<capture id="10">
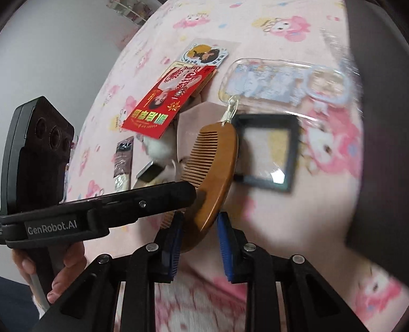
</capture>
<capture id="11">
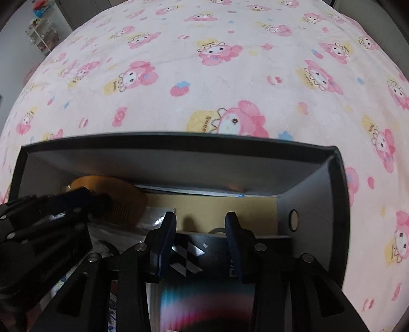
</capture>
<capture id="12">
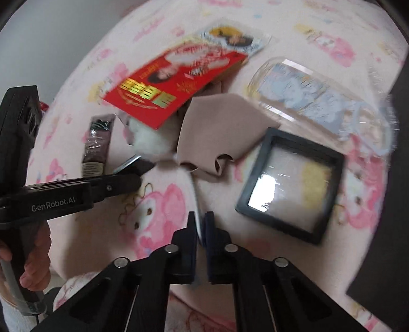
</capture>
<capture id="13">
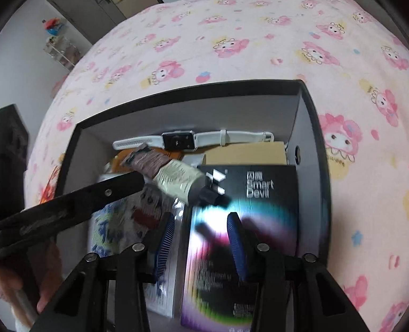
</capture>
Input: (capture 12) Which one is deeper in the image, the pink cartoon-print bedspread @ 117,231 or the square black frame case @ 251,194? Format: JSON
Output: {"value": "pink cartoon-print bedspread"}
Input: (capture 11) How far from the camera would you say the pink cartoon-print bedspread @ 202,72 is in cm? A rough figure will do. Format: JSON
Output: {"value_cm": 23}
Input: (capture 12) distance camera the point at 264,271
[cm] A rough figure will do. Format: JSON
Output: {"value_cm": 6}
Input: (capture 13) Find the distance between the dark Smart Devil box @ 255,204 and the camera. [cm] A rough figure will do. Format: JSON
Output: {"value_cm": 14}
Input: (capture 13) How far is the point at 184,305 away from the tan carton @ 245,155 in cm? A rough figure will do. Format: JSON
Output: {"value_cm": 18}
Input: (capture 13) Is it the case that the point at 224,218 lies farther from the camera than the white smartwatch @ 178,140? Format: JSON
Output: {"value": false}
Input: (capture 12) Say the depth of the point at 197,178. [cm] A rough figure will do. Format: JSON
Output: {"value_cm": 14}
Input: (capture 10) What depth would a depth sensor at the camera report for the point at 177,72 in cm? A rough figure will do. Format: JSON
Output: {"value_cm": 24}
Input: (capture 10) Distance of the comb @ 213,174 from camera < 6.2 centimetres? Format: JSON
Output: {"value": false}
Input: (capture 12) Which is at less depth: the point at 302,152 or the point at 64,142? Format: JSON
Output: {"value": "point at 302,152"}
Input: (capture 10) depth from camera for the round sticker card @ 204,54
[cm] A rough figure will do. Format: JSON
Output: {"value_cm": 23}
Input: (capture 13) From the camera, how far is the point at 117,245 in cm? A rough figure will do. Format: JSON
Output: {"value_cm": 18}
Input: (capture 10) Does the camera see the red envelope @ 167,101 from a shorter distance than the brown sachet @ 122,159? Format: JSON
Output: {"value": true}
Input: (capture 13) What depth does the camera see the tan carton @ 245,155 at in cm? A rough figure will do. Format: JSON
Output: {"value_cm": 19}
